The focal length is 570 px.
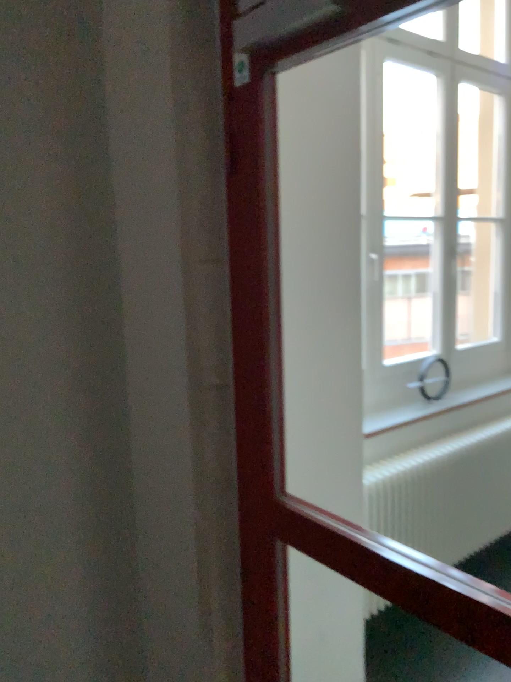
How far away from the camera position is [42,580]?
166 cm

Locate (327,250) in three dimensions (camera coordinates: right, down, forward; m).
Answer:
(0.22, -0.26, 1.77)

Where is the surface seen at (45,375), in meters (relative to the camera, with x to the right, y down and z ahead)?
(-0.59, 0.12, 1.61)

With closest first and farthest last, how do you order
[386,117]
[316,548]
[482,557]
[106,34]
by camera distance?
[316,548]
[106,34]
[482,557]
[386,117]

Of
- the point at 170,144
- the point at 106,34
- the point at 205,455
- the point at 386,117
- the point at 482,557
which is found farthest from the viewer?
the point at 386,117

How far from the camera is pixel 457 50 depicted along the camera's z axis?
9.92 feet

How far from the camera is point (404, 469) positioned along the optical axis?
2.49m

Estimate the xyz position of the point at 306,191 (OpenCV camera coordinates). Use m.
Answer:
(0.15, -0.42, 1.70)

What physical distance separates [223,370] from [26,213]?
0.69 meters

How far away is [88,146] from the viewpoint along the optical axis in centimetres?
164

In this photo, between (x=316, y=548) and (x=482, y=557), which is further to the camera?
(x=482, y=557)

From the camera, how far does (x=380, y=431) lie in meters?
2.64

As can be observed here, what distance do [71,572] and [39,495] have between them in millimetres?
274

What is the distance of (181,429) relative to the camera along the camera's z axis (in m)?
1.53

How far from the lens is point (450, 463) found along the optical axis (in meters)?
2.67

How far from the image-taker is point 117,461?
1780 millimetres

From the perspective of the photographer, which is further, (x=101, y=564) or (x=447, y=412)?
(x=447, y=412)

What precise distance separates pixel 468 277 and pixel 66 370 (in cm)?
292

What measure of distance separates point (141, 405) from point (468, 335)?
2704 millimetres

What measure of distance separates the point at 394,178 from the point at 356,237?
256cm

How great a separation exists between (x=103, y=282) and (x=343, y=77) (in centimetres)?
96

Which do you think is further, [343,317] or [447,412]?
[447,412]

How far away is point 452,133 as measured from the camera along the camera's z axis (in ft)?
9.95
